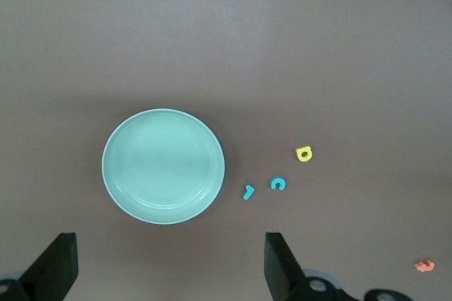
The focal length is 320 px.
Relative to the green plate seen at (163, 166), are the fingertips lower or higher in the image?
lower

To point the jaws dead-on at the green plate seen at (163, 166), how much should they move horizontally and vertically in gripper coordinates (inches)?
2 inches left / 2 inches down

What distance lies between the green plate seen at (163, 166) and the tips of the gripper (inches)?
15 inches

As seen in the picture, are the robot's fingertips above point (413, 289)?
yes

